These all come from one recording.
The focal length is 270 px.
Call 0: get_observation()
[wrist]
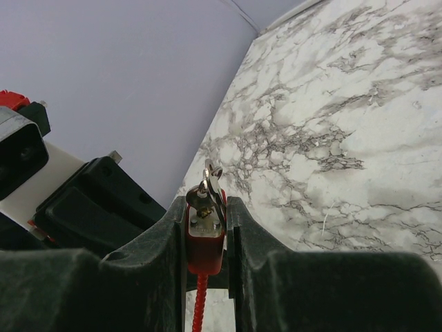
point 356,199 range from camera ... 29.2 centimetres
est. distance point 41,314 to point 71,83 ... 76.7 centimetres
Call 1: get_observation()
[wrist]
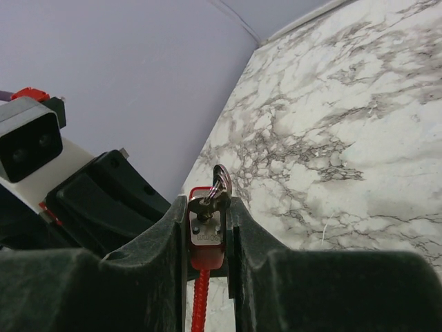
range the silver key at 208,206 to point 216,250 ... 4.8 centimetres
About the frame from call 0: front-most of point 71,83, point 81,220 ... point 81,220
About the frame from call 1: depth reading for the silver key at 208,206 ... 12.4 centimetres
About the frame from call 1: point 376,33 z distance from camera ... 40.2 centimetres
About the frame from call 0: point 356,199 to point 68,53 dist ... 70.9 centimetres
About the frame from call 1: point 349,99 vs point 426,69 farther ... point 349,99
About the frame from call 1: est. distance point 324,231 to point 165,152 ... 56.7 centimetres
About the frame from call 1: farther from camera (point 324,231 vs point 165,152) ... point 165,152
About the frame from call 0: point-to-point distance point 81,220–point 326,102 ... 36.2 centimetres
